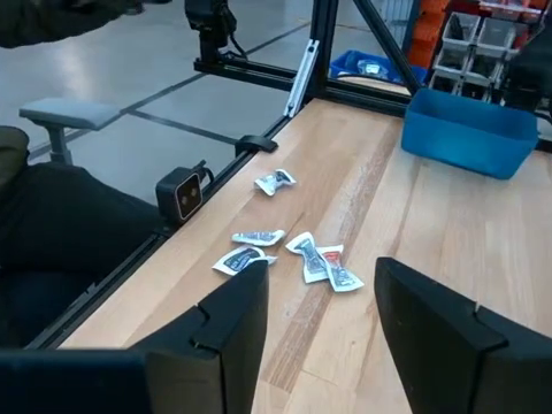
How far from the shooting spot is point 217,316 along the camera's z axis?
0.069m

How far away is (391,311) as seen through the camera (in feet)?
0.300

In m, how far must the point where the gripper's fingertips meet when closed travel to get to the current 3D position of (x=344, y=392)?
0.220

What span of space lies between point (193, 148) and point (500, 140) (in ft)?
5.926

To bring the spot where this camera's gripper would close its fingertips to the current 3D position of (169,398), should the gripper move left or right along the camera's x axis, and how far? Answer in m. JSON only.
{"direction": "left", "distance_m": 0.025}

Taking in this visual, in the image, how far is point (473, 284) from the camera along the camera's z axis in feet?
1.240

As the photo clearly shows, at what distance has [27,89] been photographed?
261.9 cm

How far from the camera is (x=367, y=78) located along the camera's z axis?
80.2 centimetres

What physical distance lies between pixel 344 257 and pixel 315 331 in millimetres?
100

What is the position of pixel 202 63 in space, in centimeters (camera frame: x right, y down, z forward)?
(-15.7, -30.9, 80.8)

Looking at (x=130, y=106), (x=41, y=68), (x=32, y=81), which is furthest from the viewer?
(x=41, y=68)

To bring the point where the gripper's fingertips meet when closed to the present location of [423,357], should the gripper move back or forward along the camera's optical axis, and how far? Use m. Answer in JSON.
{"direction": "back", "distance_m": 0.034}

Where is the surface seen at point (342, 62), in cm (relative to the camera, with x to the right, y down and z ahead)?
(40.8, -88.9, 228.3)

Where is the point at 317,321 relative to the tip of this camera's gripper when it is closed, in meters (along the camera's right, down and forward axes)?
(0.025, 0.085, 0.227)

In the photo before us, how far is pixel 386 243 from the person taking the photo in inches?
16.60

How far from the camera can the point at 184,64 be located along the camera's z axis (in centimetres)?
319.5

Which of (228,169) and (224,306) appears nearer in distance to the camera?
(224,306)

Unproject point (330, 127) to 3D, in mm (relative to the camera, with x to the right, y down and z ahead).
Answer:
(95, -138, 644)

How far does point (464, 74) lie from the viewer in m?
1.862

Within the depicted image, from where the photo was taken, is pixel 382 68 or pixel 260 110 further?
pixel 260 110

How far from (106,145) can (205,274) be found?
1.987 m

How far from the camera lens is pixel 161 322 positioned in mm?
328

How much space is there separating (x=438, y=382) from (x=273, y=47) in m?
3.535

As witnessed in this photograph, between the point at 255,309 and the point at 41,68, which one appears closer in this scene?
the point at 255,309

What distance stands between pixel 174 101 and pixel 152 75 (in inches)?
21.29

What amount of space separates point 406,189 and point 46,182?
0.612 m

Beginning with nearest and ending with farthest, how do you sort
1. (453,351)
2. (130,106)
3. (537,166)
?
(453,351)
(537,166)
(130,106)
